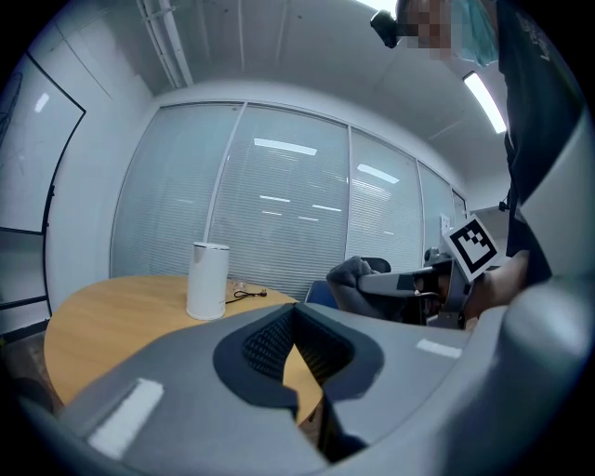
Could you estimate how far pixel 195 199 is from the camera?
92.7 cm

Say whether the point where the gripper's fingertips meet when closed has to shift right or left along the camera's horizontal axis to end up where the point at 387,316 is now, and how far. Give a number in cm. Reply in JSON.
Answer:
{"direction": "right", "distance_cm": 12.0}

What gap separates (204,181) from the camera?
0.946 meters

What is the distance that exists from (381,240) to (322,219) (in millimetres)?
650

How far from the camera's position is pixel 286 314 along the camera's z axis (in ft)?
0.311

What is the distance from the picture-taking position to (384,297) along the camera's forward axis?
171 mm

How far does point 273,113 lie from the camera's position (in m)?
1.104

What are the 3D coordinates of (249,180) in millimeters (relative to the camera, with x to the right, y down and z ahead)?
(-369, -433, 1028)

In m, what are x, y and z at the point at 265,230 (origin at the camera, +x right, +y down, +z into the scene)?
(-0.234, -0.043, 1.031)

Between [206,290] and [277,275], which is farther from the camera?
[277,275]

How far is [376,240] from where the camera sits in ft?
4.014

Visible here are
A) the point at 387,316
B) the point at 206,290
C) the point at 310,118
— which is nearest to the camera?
the point at 387,316

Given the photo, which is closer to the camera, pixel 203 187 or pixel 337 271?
pixel 337 271

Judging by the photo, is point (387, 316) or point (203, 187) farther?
point (203, 187)

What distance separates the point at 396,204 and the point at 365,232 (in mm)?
555

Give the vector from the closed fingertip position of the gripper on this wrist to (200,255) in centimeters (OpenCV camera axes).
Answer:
(-31.5, 0.8, 28.4)

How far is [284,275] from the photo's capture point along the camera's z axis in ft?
3.393

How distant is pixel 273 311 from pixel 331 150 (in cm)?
143.7

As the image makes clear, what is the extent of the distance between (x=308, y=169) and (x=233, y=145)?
2.208 ft

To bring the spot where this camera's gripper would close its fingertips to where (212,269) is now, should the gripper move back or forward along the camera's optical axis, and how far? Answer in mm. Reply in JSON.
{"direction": "forward", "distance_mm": 299}

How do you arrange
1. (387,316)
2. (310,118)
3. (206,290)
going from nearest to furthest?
(387,316) < (206,290) < (310,118)

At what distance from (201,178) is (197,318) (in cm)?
102.7

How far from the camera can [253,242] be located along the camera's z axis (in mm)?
1008

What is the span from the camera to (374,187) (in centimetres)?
125.6

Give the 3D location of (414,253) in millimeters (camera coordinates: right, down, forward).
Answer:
(1351, 202, 1333)

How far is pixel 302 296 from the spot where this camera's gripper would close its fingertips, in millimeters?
1031

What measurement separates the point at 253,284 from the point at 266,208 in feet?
1.860
